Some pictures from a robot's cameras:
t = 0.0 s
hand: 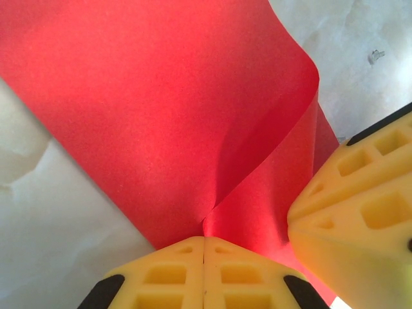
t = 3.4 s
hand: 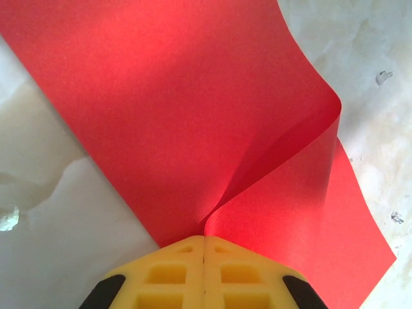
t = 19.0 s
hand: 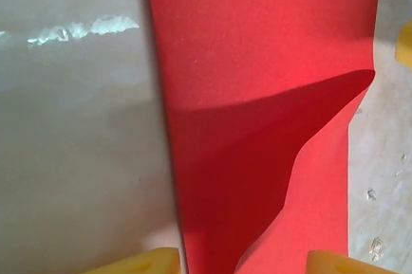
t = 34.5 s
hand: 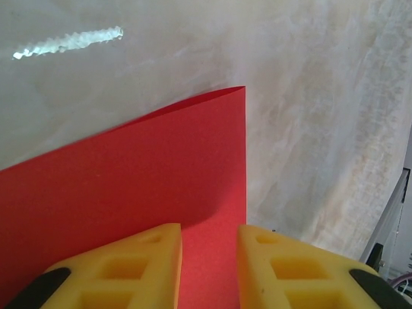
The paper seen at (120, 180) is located 4cm from the end effector's fingertips.
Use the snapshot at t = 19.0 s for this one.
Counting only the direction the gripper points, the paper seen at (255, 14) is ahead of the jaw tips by 5cm.
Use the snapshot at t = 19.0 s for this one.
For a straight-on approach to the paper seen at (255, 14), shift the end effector 0cm to the right and 5cm up.
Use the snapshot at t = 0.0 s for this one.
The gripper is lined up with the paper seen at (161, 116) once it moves 1cm to the left and 5cm up.
